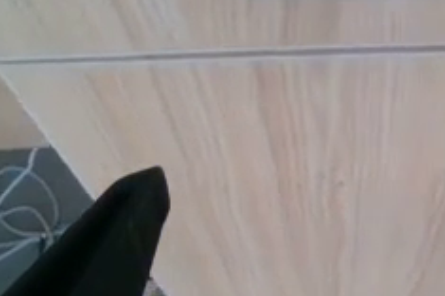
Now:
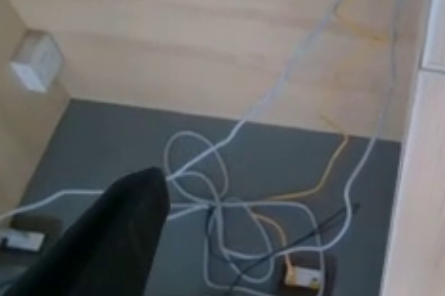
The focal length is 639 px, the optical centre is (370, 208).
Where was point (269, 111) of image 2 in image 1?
hidden
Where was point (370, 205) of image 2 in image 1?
hidden
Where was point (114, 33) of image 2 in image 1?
out of view
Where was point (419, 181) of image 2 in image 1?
[91, 172]
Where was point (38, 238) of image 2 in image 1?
out of view
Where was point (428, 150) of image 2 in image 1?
[72, 141]
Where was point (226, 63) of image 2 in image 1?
hidden
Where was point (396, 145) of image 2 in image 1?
hidden
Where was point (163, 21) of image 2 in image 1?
out of view
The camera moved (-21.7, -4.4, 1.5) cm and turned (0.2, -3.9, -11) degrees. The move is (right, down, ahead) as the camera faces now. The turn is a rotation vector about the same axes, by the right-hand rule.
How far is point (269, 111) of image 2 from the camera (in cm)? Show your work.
Match in image 1: hidden, so can't triangulate
Estimated depth ≈ 117.1 cm
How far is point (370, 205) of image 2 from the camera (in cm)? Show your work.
Match in image 1: hidden, so can't triangulate
Estimated depth ≈ 116.3 cm
